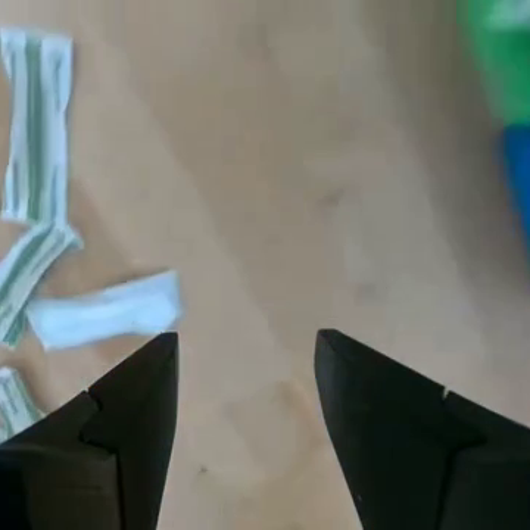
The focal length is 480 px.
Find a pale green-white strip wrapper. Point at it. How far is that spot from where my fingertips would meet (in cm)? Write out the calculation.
Where the fingertips would meet: at (245, 349), depth ~ 10.9 cm
Pale green-white strip wrapper: at (36, 50), depth ~ 20.0 cm
Ahead = object depth - fingertip depth = 20.0 - 10.9 = 9.1 cm
Right of the fingertips ~ -7.9 cm
Down from the fingertips ~ -11.0 cm
Total distance = sqrt(ahead**2 + right**2 + down**2) = sqrt(9.1**2 + (-7.9)**2 + (-11.0)**2) = 16.3 cm
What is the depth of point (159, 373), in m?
0.081
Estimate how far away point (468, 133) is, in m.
0.193
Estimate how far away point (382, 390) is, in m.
0.075
